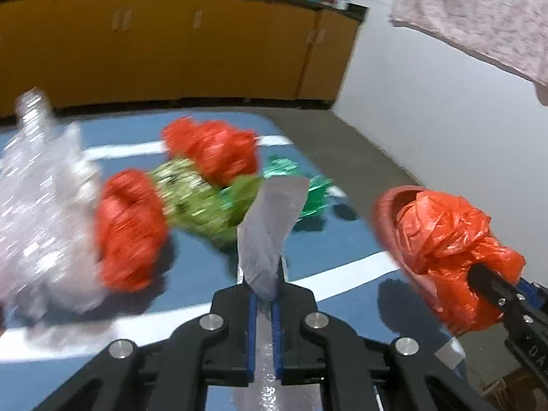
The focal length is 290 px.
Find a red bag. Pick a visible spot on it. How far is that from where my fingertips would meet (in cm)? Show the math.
Where the fingertips would meet: pixel (263, 269), depth: about 13.1 cm
Red bag: pixel (223, 152), depth: about 32.3 cm
Ahead = object depth - fingertip depth = 32.3 - 13.1 = 19.2 cm
Right of the fingertips: about -4.5 cm
Down from the fingertips: about -8.1 cm
Straight-line distance = sqrt(ahead^2 + right^2 + down^2) = sqrt(19.2^2 + (-4.5)^2 + (-8.1)^2) = 21.3 cm
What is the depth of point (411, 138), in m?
1.594
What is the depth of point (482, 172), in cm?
119.8
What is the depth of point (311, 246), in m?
0.312
